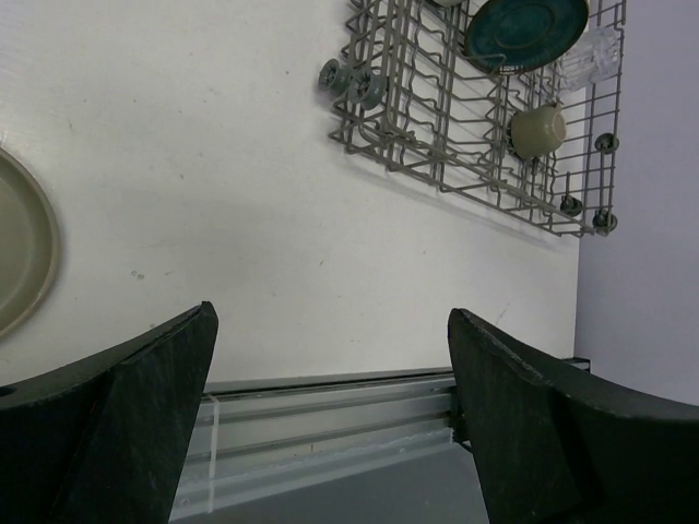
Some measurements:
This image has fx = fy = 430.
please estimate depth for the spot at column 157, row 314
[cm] Its depth is about 32.5 cm.
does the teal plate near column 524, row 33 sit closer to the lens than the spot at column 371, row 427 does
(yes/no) no
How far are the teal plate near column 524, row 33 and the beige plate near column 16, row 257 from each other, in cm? 57.4 cm
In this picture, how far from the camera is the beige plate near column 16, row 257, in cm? The depth is 26.8 cm.
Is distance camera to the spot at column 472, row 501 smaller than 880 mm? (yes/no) yes
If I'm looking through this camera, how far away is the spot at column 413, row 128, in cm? Somewhere near 49.1 cm.
